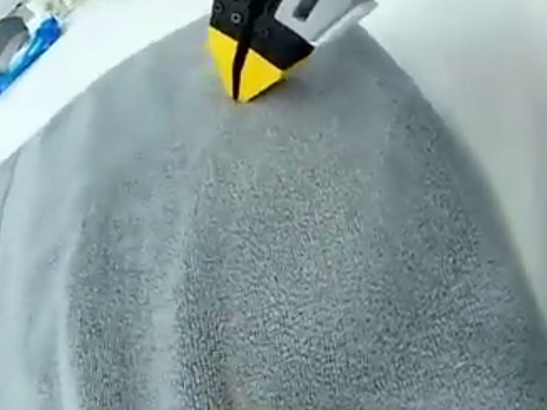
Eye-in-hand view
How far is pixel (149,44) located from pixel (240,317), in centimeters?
About 26.7 centimeters.

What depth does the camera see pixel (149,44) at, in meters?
About 0.286 meters.

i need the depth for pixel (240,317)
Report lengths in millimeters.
It's roughly 128 millimeters from the lens.

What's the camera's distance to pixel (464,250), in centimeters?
It's roughly 11.5 centimeters from the lens.

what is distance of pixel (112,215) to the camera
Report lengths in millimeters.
Around 178 millimeters.

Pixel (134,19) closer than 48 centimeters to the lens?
Yes.

